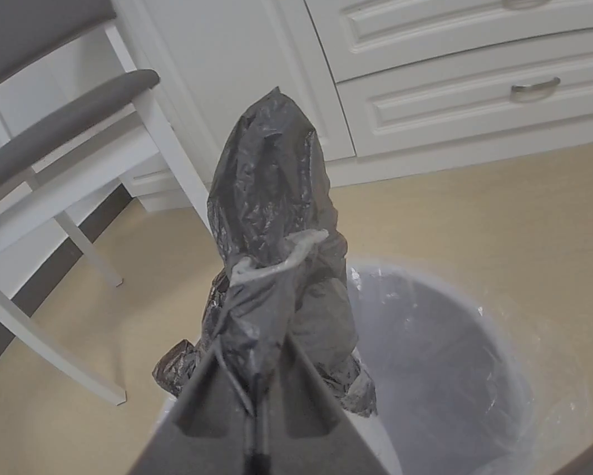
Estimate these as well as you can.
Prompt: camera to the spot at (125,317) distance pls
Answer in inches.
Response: 25

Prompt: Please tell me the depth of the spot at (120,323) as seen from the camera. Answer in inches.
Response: 24

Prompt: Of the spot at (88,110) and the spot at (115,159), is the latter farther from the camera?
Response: yes

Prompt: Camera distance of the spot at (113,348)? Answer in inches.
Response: 22

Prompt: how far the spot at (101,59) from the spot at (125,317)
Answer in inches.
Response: 26

